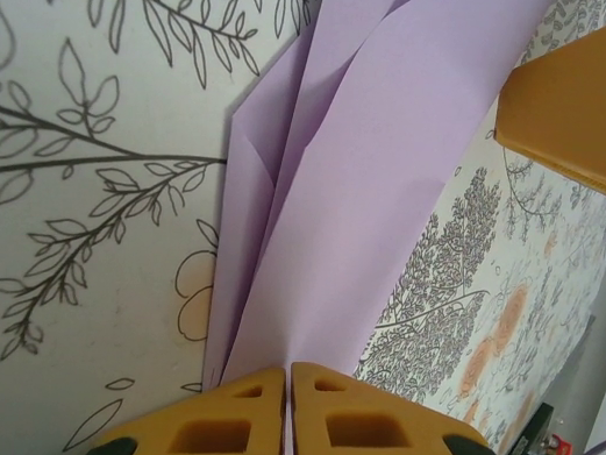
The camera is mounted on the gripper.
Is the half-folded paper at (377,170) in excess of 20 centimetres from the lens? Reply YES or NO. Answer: NO
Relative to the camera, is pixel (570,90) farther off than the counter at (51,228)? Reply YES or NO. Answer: YES
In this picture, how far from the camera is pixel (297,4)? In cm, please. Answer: Estimated at 7 centimetres.
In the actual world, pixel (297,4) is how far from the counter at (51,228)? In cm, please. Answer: It's about 5 centimetres.
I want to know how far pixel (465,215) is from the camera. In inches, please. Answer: Roughly 6 inches from the viewpoint.
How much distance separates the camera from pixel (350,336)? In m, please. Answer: Somewhere near 0.11 metres.
